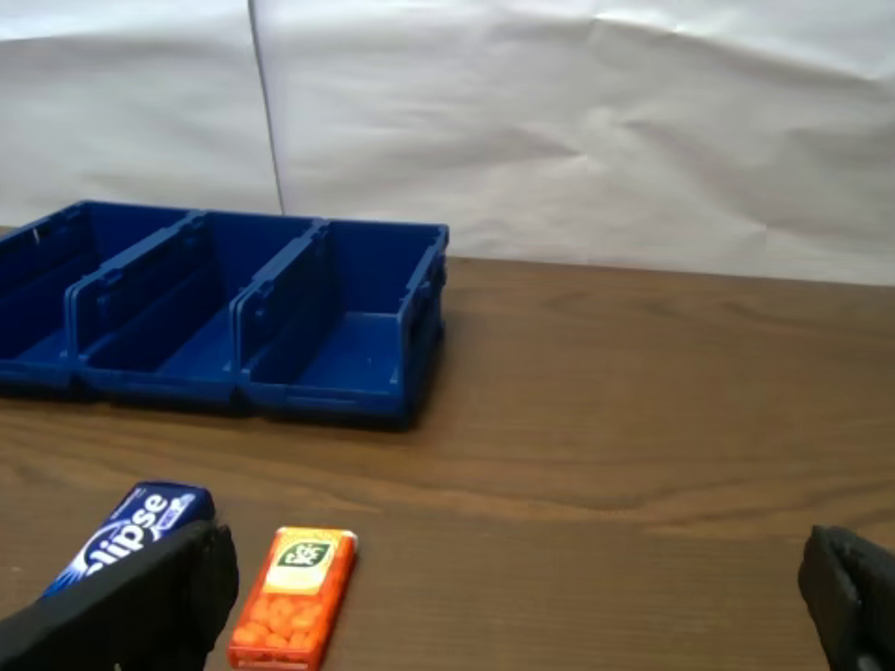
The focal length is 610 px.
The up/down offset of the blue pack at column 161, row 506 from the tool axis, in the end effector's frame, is 0.13 m down.
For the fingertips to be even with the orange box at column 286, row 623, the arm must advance 0.09 m.
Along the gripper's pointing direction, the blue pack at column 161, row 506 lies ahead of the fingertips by 0.14 m.
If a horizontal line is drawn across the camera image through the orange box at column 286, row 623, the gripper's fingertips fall above it.
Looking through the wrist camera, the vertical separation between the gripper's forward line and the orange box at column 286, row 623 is 0.15 m down.
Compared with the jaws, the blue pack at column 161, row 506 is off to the left.
